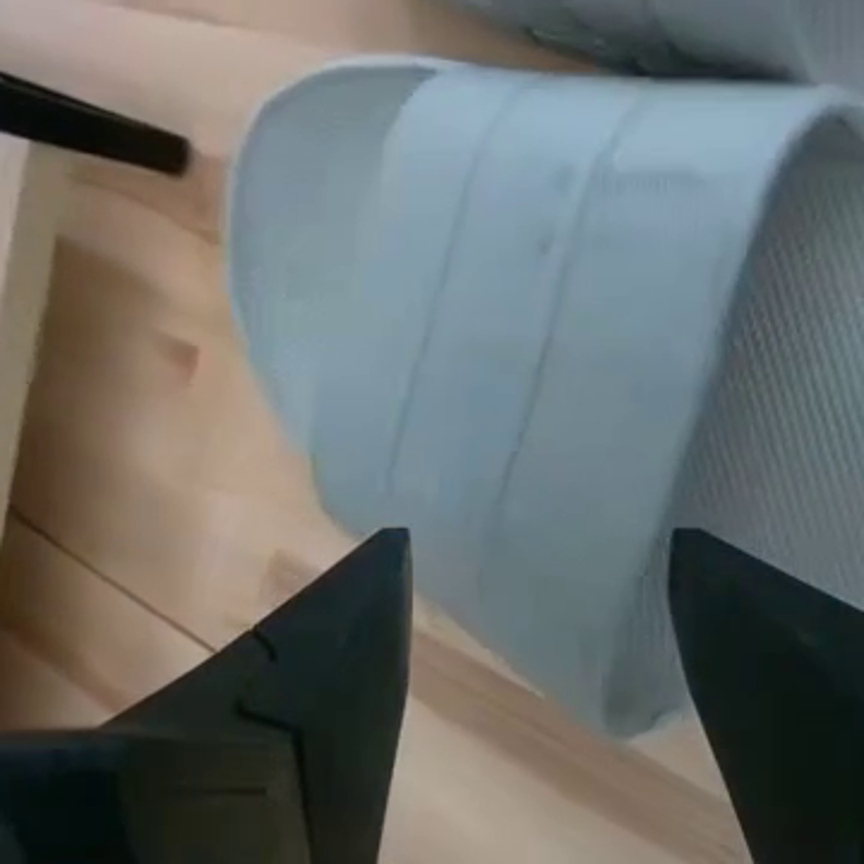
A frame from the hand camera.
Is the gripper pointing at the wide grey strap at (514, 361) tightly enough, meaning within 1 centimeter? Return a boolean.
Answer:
false
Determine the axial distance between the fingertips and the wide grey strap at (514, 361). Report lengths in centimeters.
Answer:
roughly 1.8 centimeters
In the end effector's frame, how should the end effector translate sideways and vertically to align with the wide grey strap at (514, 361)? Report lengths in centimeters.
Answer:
left by 0.6 centimeters / up by 2.3 centimeters
